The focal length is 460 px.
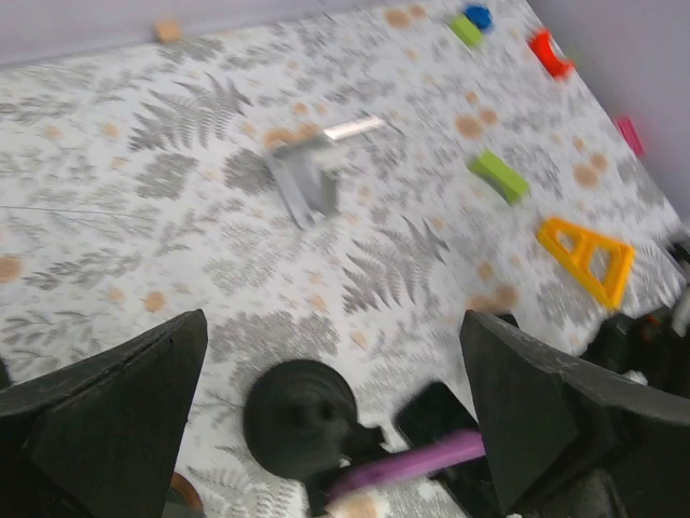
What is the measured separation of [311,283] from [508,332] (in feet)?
1.300

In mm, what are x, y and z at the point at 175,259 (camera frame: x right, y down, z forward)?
(-178, 1, 481)

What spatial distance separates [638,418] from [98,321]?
47.1 cm

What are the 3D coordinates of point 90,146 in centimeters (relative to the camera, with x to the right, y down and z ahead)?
(-28.2, -12.4, 50.5)

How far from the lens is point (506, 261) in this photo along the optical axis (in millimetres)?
575

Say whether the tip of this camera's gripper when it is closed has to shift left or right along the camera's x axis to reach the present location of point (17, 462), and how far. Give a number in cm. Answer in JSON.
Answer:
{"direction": "left", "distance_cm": 4.1}

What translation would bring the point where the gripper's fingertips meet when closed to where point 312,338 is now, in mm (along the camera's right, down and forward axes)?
(-30, 63, 335)

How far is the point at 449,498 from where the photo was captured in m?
0.457

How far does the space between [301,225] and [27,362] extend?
0.970 ft

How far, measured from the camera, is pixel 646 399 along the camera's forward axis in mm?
78

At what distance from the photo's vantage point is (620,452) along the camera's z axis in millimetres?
67

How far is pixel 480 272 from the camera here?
56.1 cm

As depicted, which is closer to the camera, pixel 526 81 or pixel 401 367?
pixel 401 367

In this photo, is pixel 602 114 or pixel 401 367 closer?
pixel 401 367

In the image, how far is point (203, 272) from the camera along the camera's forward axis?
0.482 m

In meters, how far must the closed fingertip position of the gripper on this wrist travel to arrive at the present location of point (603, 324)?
0.258

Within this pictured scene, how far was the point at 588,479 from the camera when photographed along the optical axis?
7.6 centimetres

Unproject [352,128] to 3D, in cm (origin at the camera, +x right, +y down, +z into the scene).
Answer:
(0.6, -10.7, 38.4)

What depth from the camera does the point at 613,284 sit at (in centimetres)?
58.3

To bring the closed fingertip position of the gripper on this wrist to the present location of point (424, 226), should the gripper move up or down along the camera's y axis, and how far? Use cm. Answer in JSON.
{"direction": "up", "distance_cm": 6.0}

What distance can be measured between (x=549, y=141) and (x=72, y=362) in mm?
654

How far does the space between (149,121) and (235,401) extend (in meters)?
0.333

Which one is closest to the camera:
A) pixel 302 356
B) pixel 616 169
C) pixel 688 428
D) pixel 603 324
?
pixel 688 428

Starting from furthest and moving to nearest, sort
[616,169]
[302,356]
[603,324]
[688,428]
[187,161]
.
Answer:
[616,169], [187,161], [302,356], [603,324], [688,428]

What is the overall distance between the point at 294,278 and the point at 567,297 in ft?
1.115

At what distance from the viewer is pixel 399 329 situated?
51.0 cm

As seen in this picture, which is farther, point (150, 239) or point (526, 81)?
point (526, 81)
